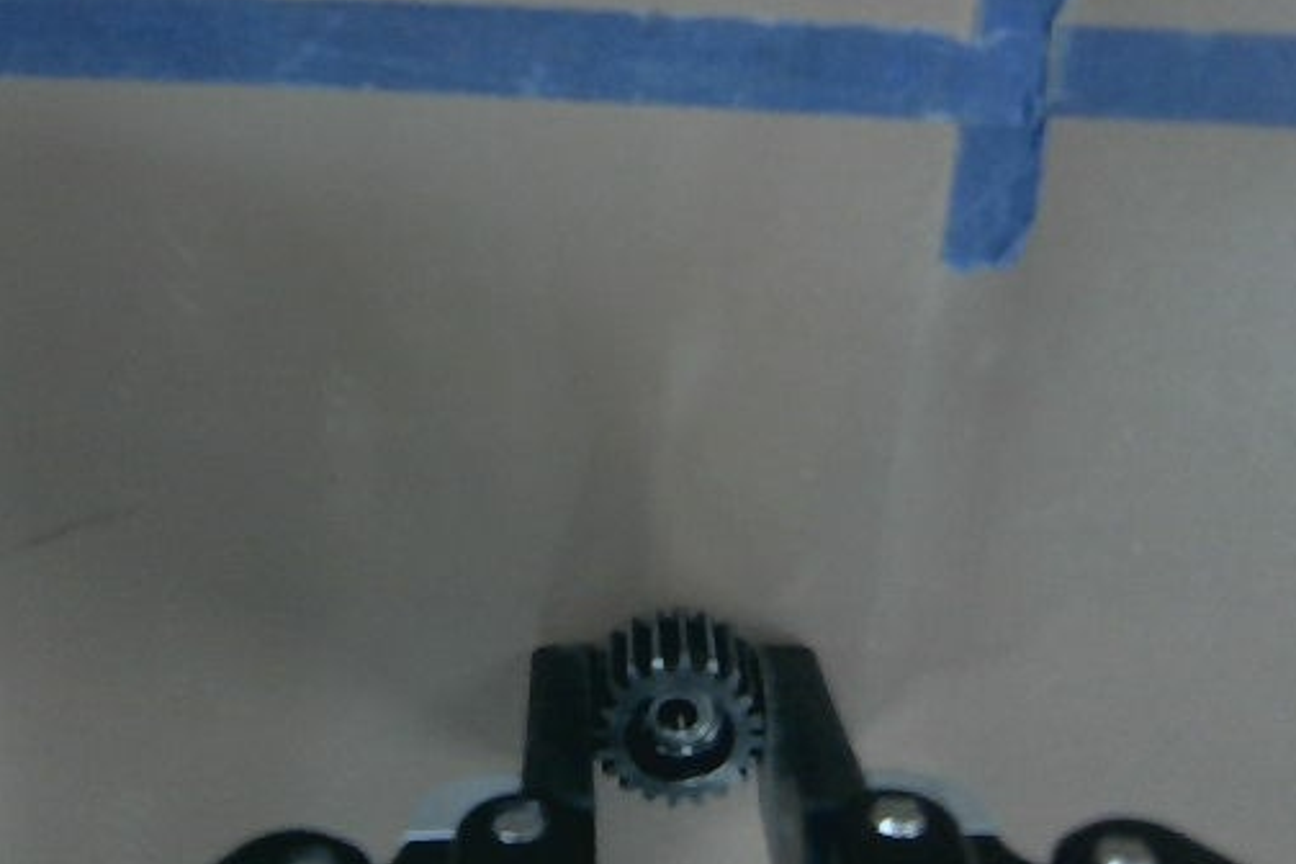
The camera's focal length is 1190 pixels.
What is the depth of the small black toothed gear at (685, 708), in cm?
14.5
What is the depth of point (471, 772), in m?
0.160
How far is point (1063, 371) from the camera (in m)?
0.141
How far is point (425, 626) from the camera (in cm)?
15.4
